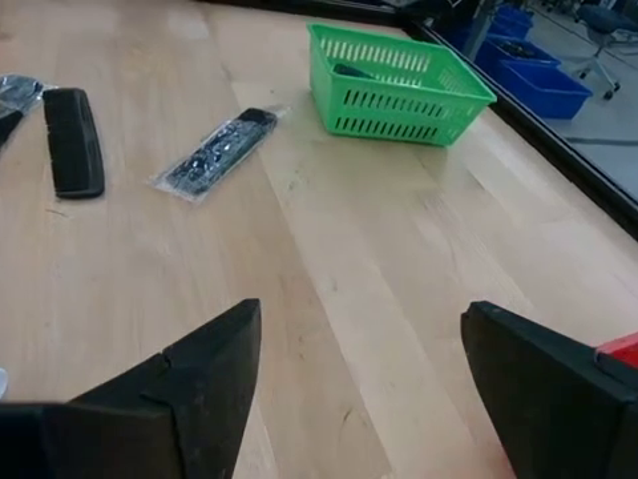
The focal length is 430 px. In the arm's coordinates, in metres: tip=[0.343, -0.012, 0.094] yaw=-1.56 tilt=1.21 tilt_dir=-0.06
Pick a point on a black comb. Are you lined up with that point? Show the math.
Black comb: at (72, 133)
Where the gripper would land, going straight down: (299, 467)
Offset right in the picture ≈ -0.164 m
Offset up in the picture ≈ 0.193 m
Picture right, in the arm's axes = (cos(yaw), sin(yaw)) = (cos(-1.56), sin(-1.56)) = (0.011, -1.000)
Picture up, in the arm's axes = (-sin(yaw), cos(yaw)) = (1.000, 0.011)
Move = offset right · picture right + offset up · picture up = -0.164 · (0.011, -1.000) + 0.193 · (1.000, 0.011) = (0.191, 0.166) m
Goal = tip + move = (0.343, -0.012) + (0.191, 0.166) = (0.534, 0.154) m
Length of the move = √(0.191² + 0.166²) = 0.253 m
Lined up (within 0.02 m)? 0.253 ≥ 0.02, so no
